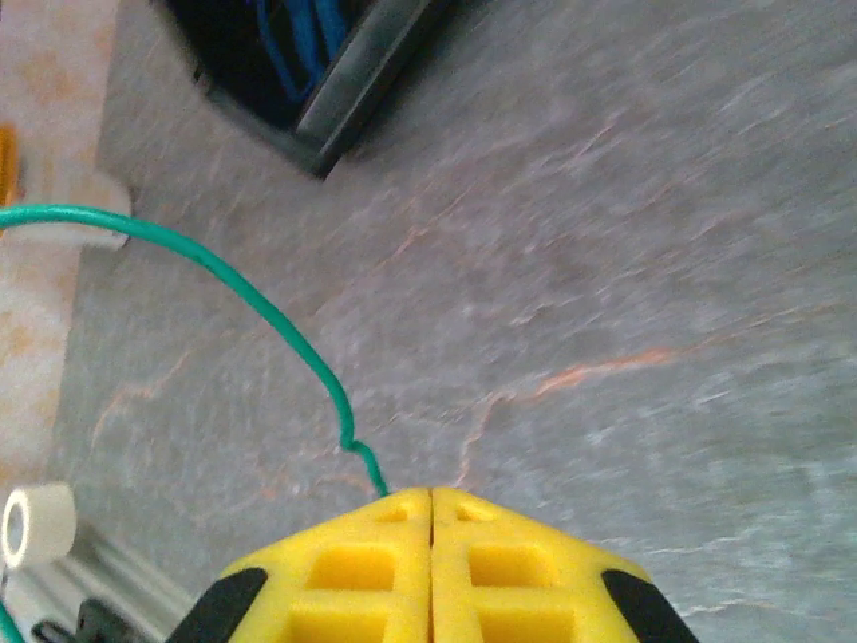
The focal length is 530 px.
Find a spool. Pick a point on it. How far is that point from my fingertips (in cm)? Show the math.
Where the fingertips would meet: pixel (436, 514), depth ≈ 9.3 cm
Spool: pixel (40, 516), depth ≈ 45.0 cm
Ahead = object depth - fingertip depth = 45.0 - 9.3 = 35.7 cm
Right of the fingertips ≈ -34.2 cm
Down from the fingertips ≈ 13.8 cm
Total distance = √(ahead² + right² + down²) = √(35.7² + (-34.2)² + 13.8²) = 51.3 cm
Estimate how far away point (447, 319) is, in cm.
24.7
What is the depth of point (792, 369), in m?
0.16
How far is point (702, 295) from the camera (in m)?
0.18
